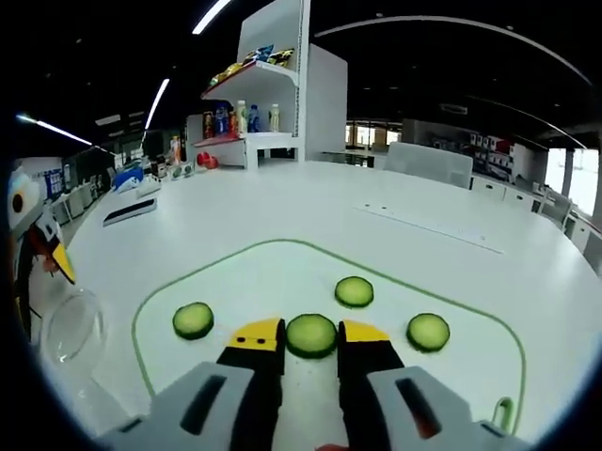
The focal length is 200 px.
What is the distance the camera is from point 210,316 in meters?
0.115

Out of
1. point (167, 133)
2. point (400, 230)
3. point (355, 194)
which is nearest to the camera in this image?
point (400, 230)

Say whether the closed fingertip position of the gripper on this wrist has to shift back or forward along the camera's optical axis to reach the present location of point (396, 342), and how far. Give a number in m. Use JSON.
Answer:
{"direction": "back", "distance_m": 0.022}

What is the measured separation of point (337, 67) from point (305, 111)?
2.666 m

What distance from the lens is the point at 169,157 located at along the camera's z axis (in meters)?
0.939

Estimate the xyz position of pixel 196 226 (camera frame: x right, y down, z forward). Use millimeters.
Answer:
(-178, 0, 271)

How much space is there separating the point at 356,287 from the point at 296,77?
1.092 metres

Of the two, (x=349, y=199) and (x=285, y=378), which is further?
(x=349, y=199)

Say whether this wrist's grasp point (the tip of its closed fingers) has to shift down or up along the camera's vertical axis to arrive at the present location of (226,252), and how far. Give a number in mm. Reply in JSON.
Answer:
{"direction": "up", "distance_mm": 26}

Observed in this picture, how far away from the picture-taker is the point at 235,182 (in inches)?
21.90

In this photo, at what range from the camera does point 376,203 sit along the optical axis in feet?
1.258

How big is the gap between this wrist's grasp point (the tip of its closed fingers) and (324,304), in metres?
0.013

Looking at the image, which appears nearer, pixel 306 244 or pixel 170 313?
pixel 170 313

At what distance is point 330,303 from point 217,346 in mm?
87

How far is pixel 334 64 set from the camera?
8.213 feet

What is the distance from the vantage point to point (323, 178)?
2.008ft

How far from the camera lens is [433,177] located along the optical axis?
815 mm

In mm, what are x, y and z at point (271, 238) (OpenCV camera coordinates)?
(-50, 14, 243)

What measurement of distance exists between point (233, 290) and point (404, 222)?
10.52 inches

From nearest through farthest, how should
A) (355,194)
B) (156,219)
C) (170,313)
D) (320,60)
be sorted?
1. (170,313)
2. (156,219)
3. (355,194)
4. (320,60)

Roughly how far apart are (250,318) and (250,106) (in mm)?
1317

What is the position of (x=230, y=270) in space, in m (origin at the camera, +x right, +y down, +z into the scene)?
(-0.077, 0.041, 0.175)

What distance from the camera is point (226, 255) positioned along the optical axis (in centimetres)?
20.3

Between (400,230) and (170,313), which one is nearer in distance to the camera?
(170,313)

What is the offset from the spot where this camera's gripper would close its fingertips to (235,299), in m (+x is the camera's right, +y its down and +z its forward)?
(-0.071, 0.002, 0.014)

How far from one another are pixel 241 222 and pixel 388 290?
0.737ft

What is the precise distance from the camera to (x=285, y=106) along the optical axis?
37.45 inches
